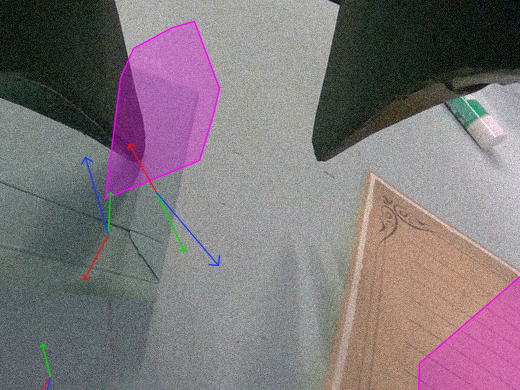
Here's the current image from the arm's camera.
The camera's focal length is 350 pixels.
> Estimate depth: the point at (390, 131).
Approx. 257 mm.
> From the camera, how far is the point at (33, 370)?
Approx. 89 mm.
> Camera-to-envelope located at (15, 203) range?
Approx. 110 mm.
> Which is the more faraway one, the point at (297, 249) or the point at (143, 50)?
The point at (143, 50).
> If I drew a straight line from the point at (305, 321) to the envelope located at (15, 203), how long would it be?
Approx. 113 mm.
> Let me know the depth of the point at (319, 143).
Approx. 143 mm.
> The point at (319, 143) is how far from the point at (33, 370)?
Approx. 122 mm.
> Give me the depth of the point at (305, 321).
Approx. 137 mm.
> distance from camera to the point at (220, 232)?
Approx. 142 mm.
